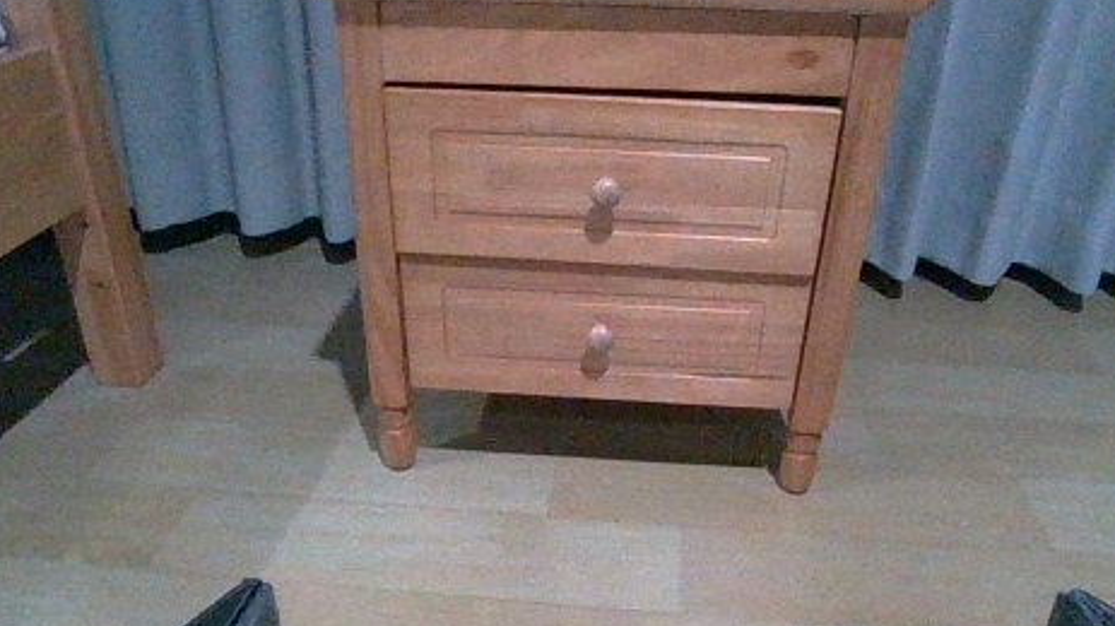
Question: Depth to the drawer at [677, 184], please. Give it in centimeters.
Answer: 79.9cm

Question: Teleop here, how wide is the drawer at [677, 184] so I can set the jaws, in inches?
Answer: 5.4in

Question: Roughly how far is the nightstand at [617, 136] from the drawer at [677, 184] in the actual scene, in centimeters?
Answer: 6.4cm

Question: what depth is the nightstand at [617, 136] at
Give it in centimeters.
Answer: 78.5cm

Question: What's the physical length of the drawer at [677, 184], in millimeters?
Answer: 364mm

